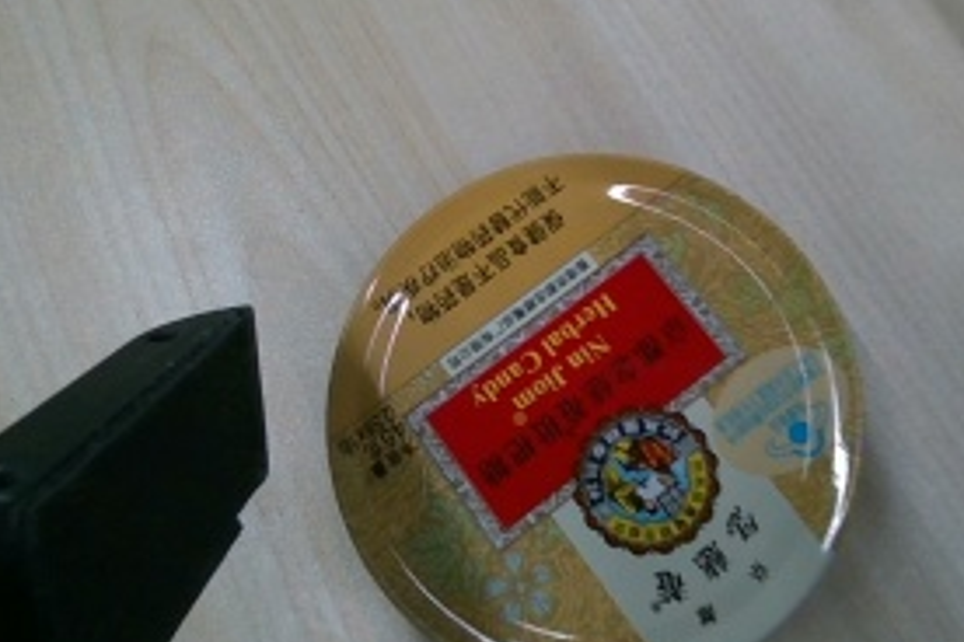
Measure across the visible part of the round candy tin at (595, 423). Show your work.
Real size ≈ 6.9 cm
Edges: (330, 423), (860, 423)
Size in the image = 860 - 330 = 530 px
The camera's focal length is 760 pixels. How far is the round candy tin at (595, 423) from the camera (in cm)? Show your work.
Depth = focal length · real size / size in the image = 760 · 6.9 / 530 = 9.9 cm
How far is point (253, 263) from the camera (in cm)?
12.8
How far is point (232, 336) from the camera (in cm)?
7.9
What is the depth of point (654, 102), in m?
0.132
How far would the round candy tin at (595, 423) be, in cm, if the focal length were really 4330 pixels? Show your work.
Depth = focal length · real size / size in the image = 4330 · 6.9 / 530 = 56.4 cm
